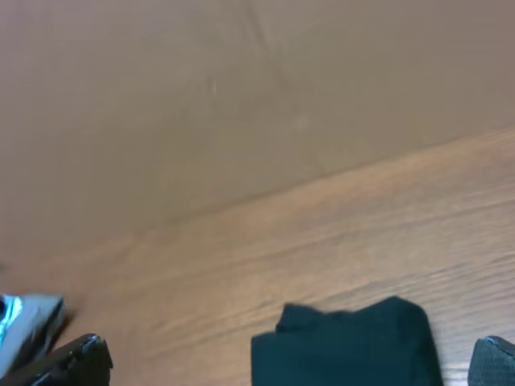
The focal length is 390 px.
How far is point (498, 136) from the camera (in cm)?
61.3
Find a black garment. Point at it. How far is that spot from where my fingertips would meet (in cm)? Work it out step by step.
Where the fingertips would meet: pixel (288, 355), depth ≈ 9.5 cm
Black garment: pixel (347, 375), depth ≈ 37.8 cm
Ahead = object depth − fingertip depth = 37.8 − 9.5 = 28.3 cm
Right of the fingertips ≈ 5.7 cm
Down from the fingertips ≈ 12.4 cm
Distance = √(ahead² + right² + down²) = √(28.3² + 5.7² + 12.4²) = 31.4 cm
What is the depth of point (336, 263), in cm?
55.9
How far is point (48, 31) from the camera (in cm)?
53.9
